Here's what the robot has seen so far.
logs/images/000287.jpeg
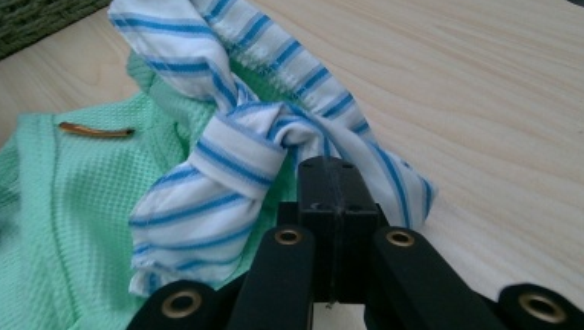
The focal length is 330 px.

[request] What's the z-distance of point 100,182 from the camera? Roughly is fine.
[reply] I'd say 16cm.
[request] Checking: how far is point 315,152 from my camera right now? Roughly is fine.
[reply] Looks like 12cm.
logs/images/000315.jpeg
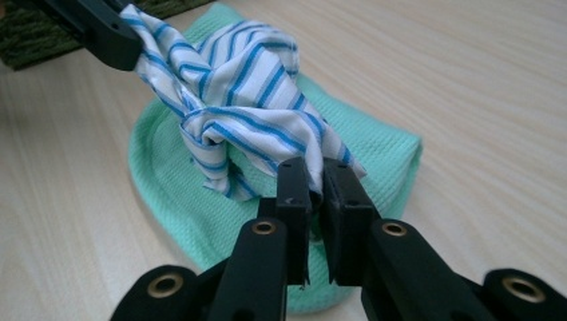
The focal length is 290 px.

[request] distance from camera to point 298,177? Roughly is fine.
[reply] It's about 9cm away.
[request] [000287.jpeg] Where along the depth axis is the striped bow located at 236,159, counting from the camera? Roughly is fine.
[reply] Depth: 10cm.
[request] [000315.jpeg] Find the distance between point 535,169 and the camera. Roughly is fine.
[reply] It's 15cm away.
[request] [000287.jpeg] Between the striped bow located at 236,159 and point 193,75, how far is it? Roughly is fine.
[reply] approx 4cm
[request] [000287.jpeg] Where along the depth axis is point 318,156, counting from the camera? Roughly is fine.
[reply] It's roughly 11cm from the lens.
